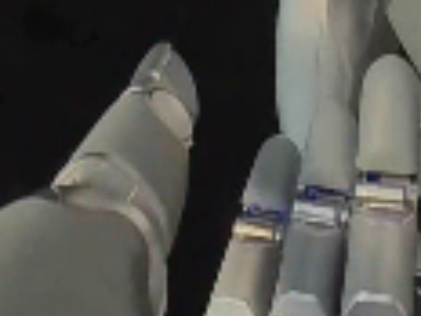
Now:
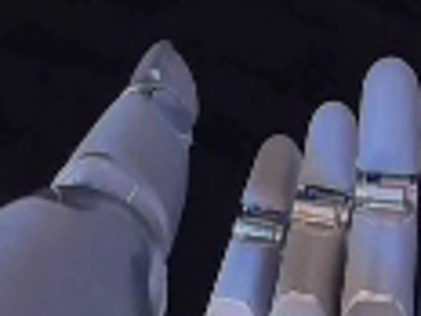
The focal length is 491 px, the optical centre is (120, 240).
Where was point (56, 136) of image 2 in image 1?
[62, 117]
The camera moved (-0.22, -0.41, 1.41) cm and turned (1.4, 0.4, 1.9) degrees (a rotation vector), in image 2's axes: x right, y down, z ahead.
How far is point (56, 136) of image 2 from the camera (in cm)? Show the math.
Match in image 1: (62, 117)
Lens distortion: too large to triangulate
Estimated depth ≈ 71.9 cm
